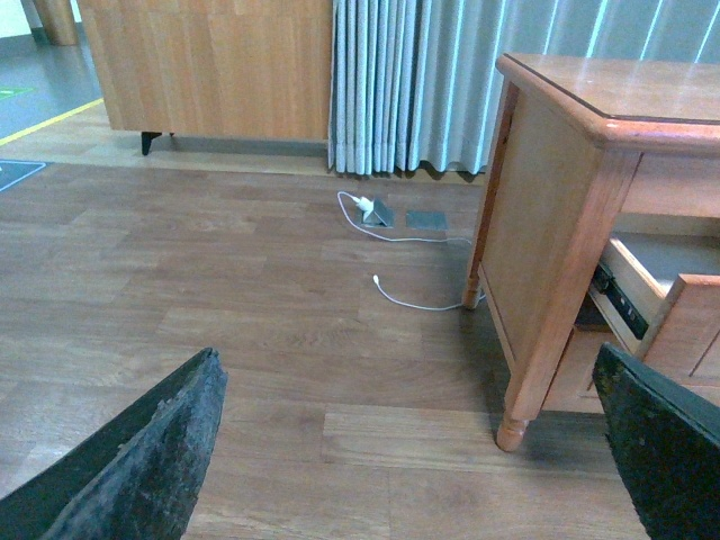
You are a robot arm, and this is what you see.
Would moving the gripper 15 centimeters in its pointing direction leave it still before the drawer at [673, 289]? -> Yes
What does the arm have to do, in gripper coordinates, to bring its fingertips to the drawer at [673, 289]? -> Right 25.3 centimeters, down 12.9 centimeters, forward 23.8 centimeters
